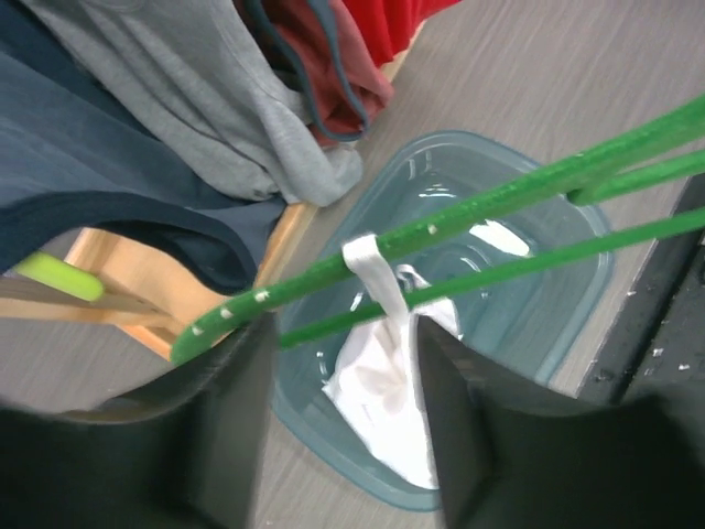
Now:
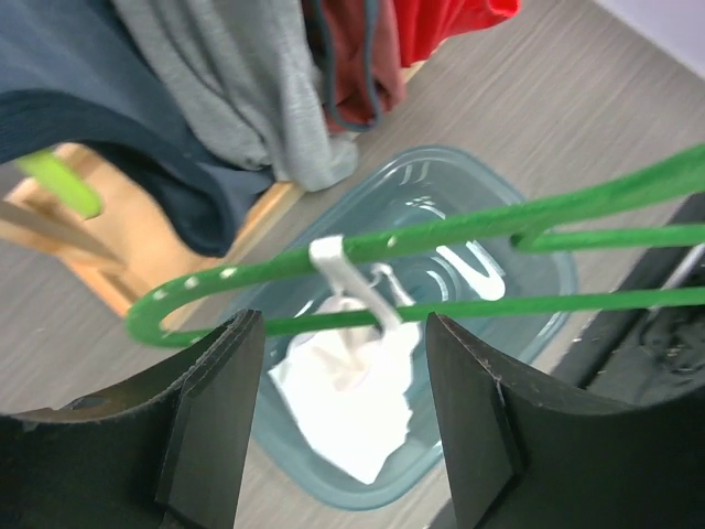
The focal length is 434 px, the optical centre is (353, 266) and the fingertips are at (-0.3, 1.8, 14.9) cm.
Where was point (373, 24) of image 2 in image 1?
[335, 37]
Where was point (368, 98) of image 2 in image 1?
[353, 106]
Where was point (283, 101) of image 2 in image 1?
[269, 133]
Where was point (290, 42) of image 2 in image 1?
[257, 78]
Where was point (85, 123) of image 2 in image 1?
[74, 214]
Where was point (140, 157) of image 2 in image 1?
[144, 223]
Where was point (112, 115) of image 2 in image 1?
[102, 196]
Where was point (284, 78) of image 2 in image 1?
[262, 112]
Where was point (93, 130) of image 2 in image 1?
[84, 218]
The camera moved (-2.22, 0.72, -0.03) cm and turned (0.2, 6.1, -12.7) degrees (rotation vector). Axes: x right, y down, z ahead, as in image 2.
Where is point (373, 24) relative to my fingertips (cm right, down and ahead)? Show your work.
In image 1: (335, 37)
Lens distortion: small
Corrected for the turn = (335, 37) rotated by (-0.2, -6.1, 12.7) degrees = (340, 35)
Disparity in x = 340 - 373 = -33 px
Pixels from centre = 340 - 353 = -13 px
Depth = (focal length * move right - pixels from centre * move ahead) / disparity = (434 * (-2.22) - (-13) * (-0.03)) / (-33) = (-963.48 - 0.39) / (-33) = -963.87 / (-33) = 29.2 cm
Right of the camera: about 1.4 cm
Down from the camera: about -16.5 cm
Offset = (right, down, depth) - fingertips = (1.4, -16.5, 29.2) - (-0.3, 1.8, 14.9) = (1.7, -18.3, 14.3) cm
Is that point where the fingertips would close? no
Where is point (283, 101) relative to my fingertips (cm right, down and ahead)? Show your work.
In image 1: (269, 133)
Lens distortion: small
Corrected for the turn = (269, 133) rotated by (-0.2, -6.1, 12.7) degrees = (253, 111)
Disparity in x = 253 - 283 = -30 px
Pixels from centre = 253 - 353 = -100 px
Depth = (focal length * move right - pixels from centre * move ahead) / disparity = (434 * (-2.22) - (-100) * (-0.03)) / (-30) = (-963.48 - 3) / (-30) = -966.48 / (-30) = 32.2 cm
Right of the camera = (x - centre x) * depth / focal length = (283 - 353) * 32.2 / 434 = -5.2 cm
Down from the camera = (y - centre y) * depth / focal length = (101 - 266) * 32.2 / 434 = -12.2 cm
Offset = (right, down, depth) - fingertips = (-5.2, -12.2, 32.2) - (-0.3, 1.8, 14.9) = (-4.9, -14.0, 17.3) cm
Is that point where the fingertips would close? no
